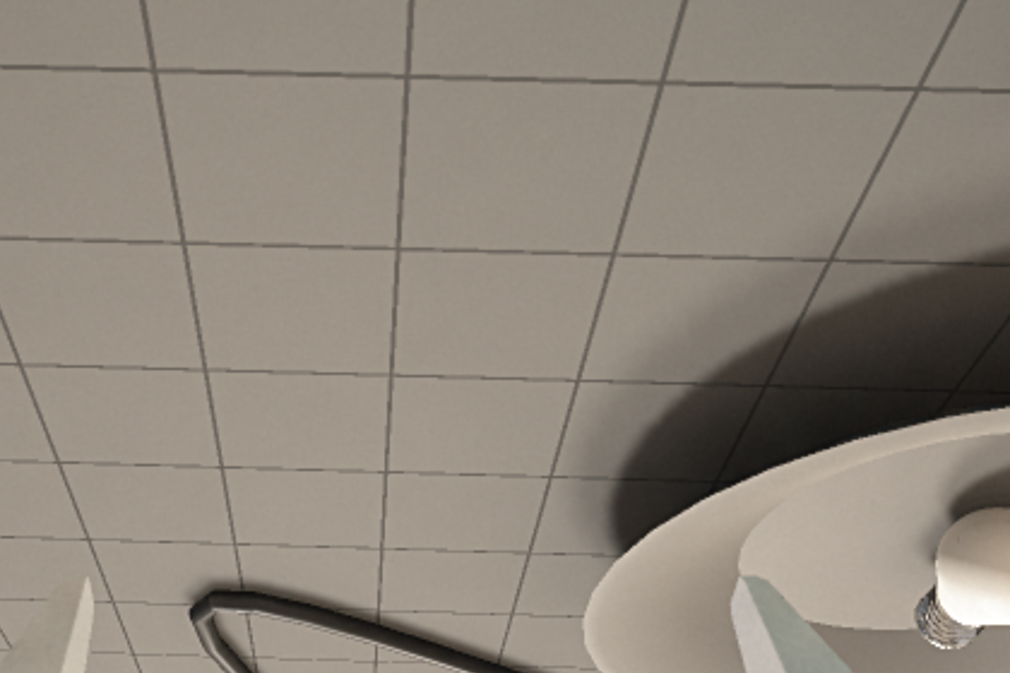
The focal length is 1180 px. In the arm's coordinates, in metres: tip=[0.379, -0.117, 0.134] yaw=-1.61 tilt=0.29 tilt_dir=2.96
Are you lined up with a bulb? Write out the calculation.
Bulb: at (991, 575)
Spot straight below the gripper: (416, 213)
Error right in the picture: about 0.105 m
Error up in the picture: about -0.063 m
Picture right, in the arm's axes = (cos(yaw), sin(yaw)) = (cos(-1.61), sin(-1.61)) = (-0.039, -0.999)
Picture up, in the arm's axes = (-sin(yaw), cos(yaw)) = (0.999, -0.039)
Move = error right * picture right + error up * picture up = 0.105 * (-0.039, -0.999) + (-0.063) * (0.999, -0.039) = (-0.067, -0.102) m
Target = tip + move = (0.379, -0.117) + (-0.067, -0.102) = (0.312, -0.219) m
Distance to move = sqrt((-0.067)^2 + (-0.102)^2) = 0.122 m
Lined up (within 0.02 m)? 0.122 >= 0.02, so no
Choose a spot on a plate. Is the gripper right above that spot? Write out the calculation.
Plate: at (878, 563)
Spot straight below the gripper: (416, 213)
Error right in the picture: about 0.100 m
Error up in the picture: about -0.091 m
Picture right, in the arm's axes = (cos(yaw), sin(yaw)) = (cos(-1.61), sin(-1.61)) = (-0.039, -0.999)
Picture up, in the arm's axes = (-sin(yaw), cos(yaw)) = (0.999, -0.039)
Move = error right * picture right + error up * picture up = 0.100 * (-0.039, -0.999) + (-0.091) * (0.999, -0.039) = (-0.095, -0.096) m
Target = tip + move = (0.379, -0.117) + (-0.095, -0.096) = (0.284, -0.213) m
Distance to move = sqrt((-0.095)^2 + (-0.096)^2) = 0.135 m
Lined up (within 0.02 m)? 0.135 >= 0.02, so no
